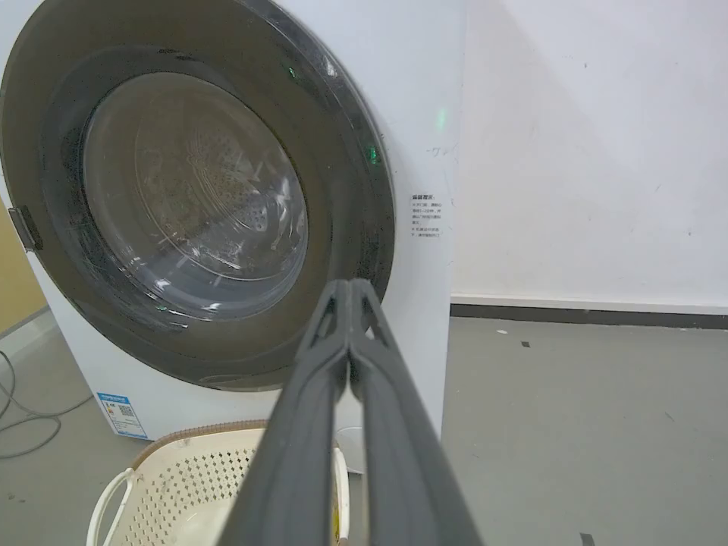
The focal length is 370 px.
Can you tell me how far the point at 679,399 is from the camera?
0.75m

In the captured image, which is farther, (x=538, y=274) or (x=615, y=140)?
(x=538, y=274)

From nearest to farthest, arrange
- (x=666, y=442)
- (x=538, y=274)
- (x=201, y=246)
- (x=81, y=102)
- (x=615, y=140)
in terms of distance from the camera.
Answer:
(x=81, y=102) < (x=201, y=246) < (x=666, y=442) < (x=615, y=140) < (x=538, y=274)

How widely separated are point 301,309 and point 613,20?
0.79 meters

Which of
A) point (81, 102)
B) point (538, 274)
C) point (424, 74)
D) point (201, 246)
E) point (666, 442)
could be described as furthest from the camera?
point (538, 274)

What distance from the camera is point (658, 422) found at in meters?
0.71

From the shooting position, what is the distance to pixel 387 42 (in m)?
0.32

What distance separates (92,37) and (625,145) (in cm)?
92.2

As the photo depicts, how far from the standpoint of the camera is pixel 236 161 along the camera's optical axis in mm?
442

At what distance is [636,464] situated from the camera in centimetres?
63.5

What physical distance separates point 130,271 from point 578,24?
35.14 inches

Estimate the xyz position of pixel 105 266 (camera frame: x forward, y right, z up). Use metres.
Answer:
(0.487, -0.356, 0.009)

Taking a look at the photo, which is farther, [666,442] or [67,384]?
[67,384]

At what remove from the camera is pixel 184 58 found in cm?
33.7

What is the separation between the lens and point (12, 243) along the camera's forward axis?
3.105 feet

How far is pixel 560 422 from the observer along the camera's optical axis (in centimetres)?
72.1

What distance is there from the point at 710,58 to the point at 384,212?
0.80m

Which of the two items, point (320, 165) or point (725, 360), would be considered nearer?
point (320, 165)

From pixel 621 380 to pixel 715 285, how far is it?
350mm

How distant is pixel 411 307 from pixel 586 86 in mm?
640

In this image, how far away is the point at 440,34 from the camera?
1.031 ft

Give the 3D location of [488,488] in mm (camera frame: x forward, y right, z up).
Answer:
(613, 202, -352)

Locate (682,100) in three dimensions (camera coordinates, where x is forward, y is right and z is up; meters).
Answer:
(0.732, 0.622, 0.338)
